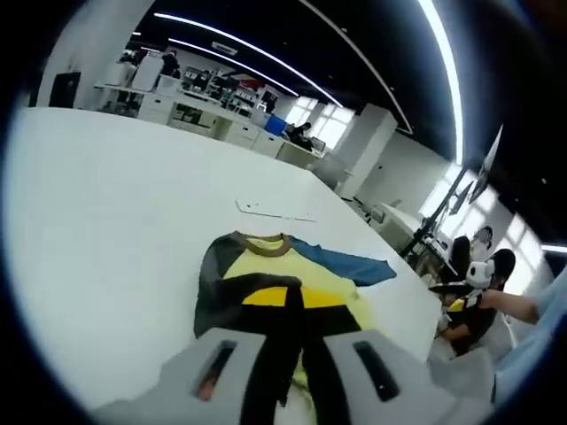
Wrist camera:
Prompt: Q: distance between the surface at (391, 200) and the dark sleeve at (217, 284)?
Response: 4.95 m

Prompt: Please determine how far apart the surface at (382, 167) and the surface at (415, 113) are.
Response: 1.87 m

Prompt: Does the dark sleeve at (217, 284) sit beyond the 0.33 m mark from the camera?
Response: No

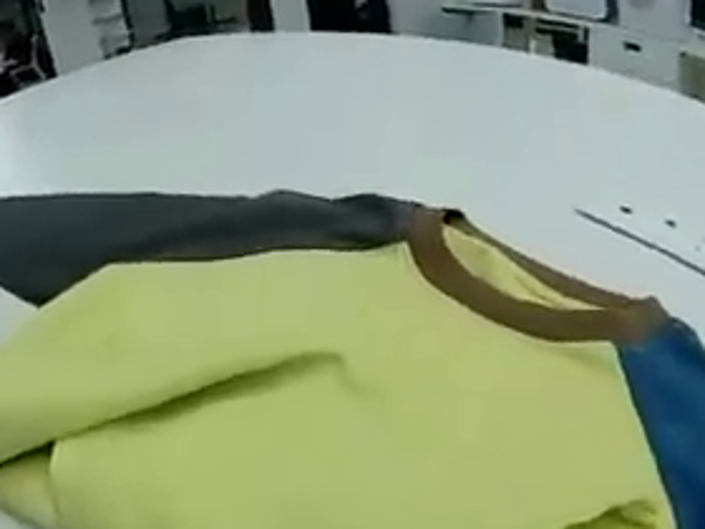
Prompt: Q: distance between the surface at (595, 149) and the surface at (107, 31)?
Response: 5.60 m

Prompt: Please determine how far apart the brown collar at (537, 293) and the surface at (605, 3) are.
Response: 2.12 m

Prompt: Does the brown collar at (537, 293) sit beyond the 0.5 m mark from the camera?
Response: No

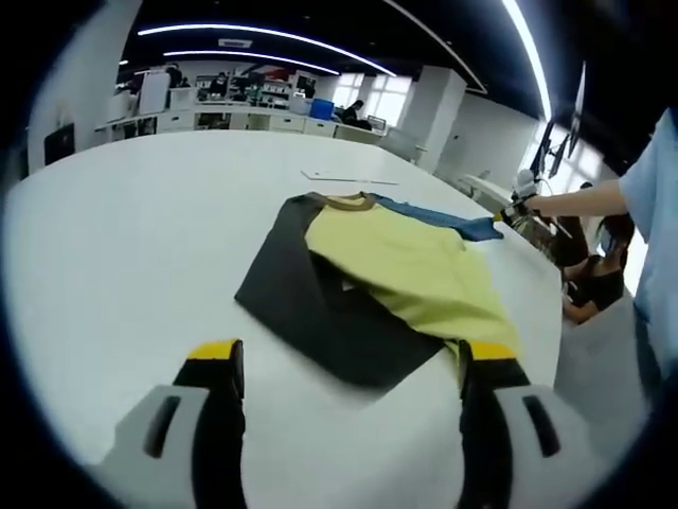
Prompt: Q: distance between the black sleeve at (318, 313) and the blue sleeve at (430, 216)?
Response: 0.37 m

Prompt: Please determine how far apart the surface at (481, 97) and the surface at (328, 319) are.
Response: 5.55 m

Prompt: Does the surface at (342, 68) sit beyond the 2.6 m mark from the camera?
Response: Yes

